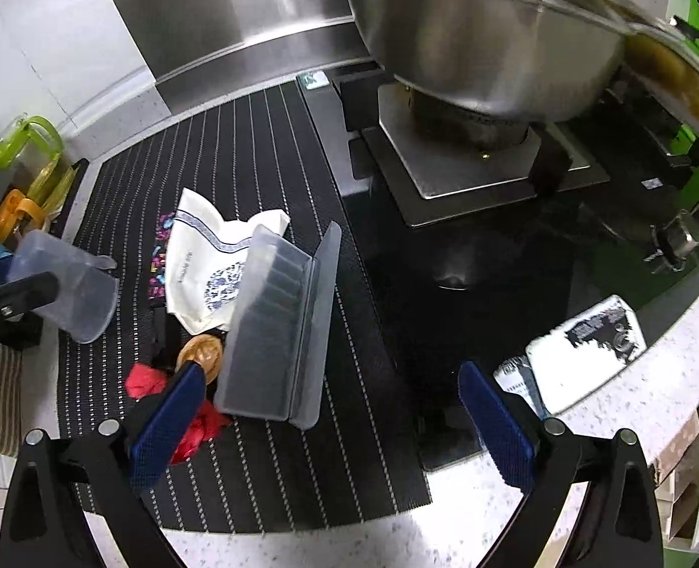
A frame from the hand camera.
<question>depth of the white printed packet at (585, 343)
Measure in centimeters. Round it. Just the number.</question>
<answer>16</answer>
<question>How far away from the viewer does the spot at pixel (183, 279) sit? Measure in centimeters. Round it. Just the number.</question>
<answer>17</answer>
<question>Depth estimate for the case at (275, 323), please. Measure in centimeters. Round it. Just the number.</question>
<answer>17</answer>
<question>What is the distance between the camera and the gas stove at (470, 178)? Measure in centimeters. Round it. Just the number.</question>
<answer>21</answer>
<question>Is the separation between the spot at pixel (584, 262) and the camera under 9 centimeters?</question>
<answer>No</answer>
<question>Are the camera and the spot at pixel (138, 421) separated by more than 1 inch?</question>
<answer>Yes</answer>
